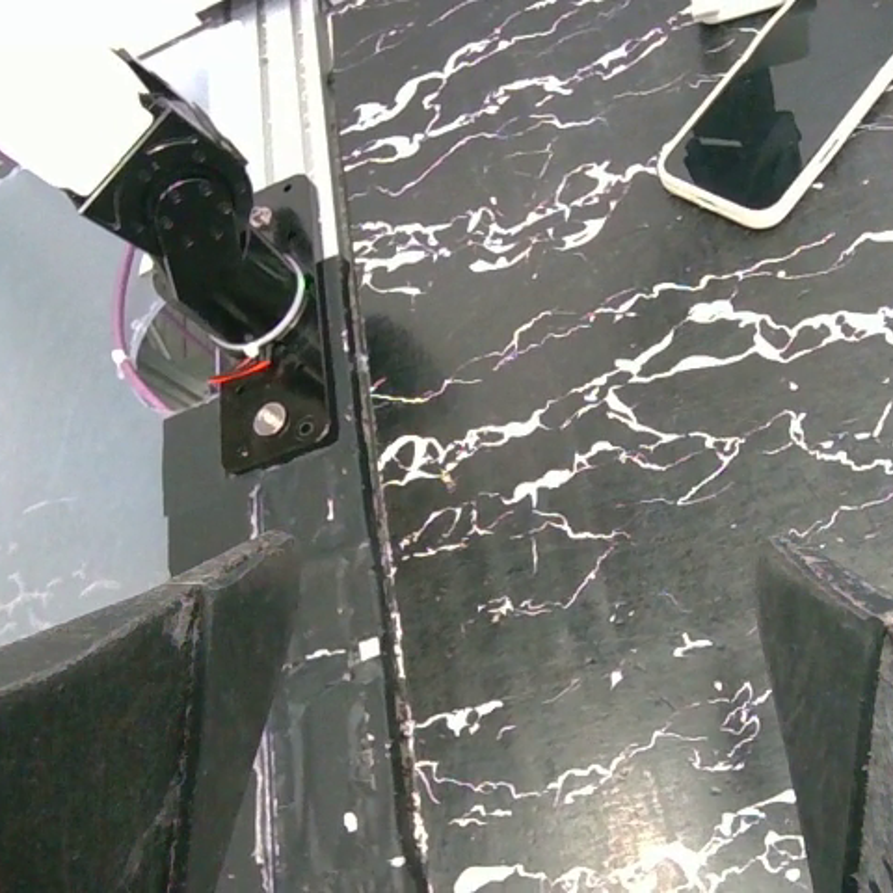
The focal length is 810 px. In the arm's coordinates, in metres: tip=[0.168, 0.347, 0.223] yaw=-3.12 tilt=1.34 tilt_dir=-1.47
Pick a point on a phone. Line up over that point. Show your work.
Phone: pixel (746, 157)
Spot straight below the gripper: (699, 709)
Gap right in the picture ≈ 0.051 m
Gap up in the picture ≈ 0.267 m
Picture right, in the arm's axes = (cos(yaw), sin(yaw)) = (cos(-3.12), sin(-3.12)) = (-1.000, -0.022)
Picture up, in the arm's axes = (-sin(yaw), cos(yaw)) = (0.022, -1.000)
Move = gap right × picture right + gap up × picture up = 0.051 × (-1.000, -0.022) + 0.267 × (0.022, -1.000) = (-0.045, -0.268) m
Target = tip + move = (0.168, 0.347) + (-0.045, -0.268) = (0.123, 0.079) m
Distance to move = √((-0.045)² + (-0.268)²) = 0.272 m
Lined up already (within 0.02 m)? 0.272 ≥ 0.02, so no
